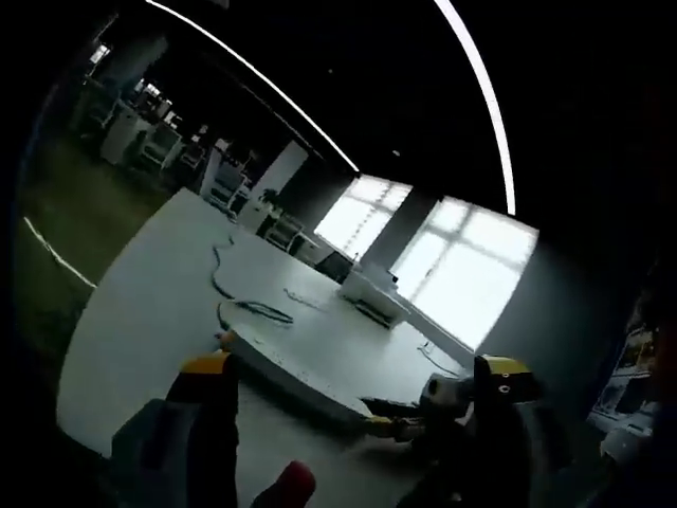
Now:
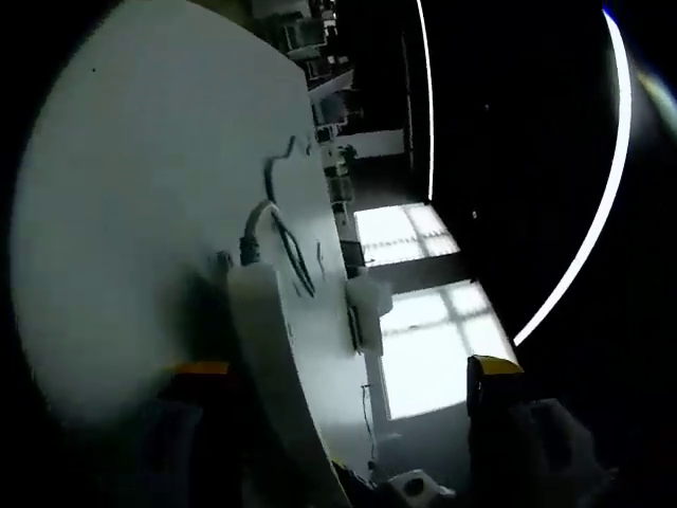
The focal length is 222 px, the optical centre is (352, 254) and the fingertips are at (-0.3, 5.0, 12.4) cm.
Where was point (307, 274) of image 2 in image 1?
[285, 312]
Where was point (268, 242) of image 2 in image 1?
[237, 317]
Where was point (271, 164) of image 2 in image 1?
[213, 276]
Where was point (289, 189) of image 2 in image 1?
[237, 278]
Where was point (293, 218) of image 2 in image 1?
[252, 292]
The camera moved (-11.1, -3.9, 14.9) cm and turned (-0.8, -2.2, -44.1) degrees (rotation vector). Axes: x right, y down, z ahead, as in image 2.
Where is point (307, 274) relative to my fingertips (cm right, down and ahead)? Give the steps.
In image 1: (285, 312)
Lens distortion: too large to triangulate
Depth by eye ≈ 33.9 cm
Right of the camera = (x - centre x) × depth / focal length = (307 - 352) × 33.9 / 222 = -6.9 cm
Down from the camera = (y - centre y) × depth / focal length = (274 - 254) × 33.9 / 222 = 3.1 cm
From the fingertips = (right, down, depth) - fingertips = (-6.9, 3.1, 33.9) - (-0.3, 5.0, 12.4) = (-6.6, -1.9, 21.5) cm
Between the fingers? no
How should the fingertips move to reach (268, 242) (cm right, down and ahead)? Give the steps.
In image 1: (237, 317)
Lens distortion: too large to triangulate
Depth by eye ≈ 21.2 cm
Right of the camera ≈ -8.4 cm
Down from the camera ≈ -1.2 cm
From the fingertips = (right, down, depth) - fingertips = (-8.4, -1.2, 21.2) - (-0.3, 5.0, 12.4) = (-8.1, -6.2, 8.8) cm
Between the fingers? no
